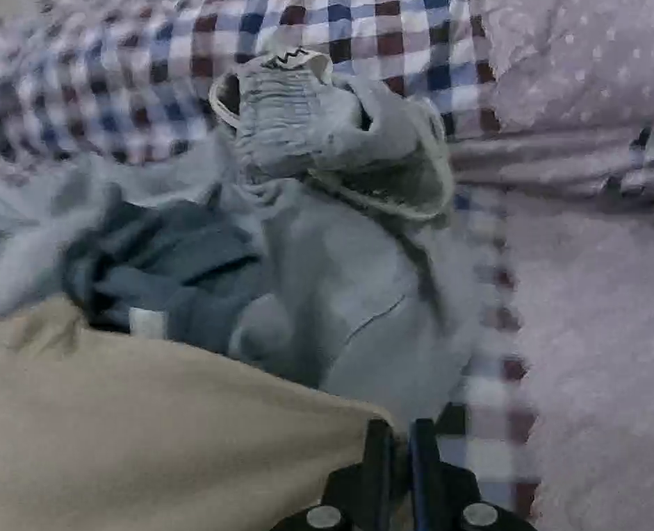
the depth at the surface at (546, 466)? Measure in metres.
Approximately 0.19m.
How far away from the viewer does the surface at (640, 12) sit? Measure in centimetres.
30cm.
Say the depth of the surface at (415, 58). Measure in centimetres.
It's about 35cm away.
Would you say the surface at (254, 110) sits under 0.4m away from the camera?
Yes.
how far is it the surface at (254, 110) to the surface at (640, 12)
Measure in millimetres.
Approximately 398mm.
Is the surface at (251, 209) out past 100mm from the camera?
Yes.
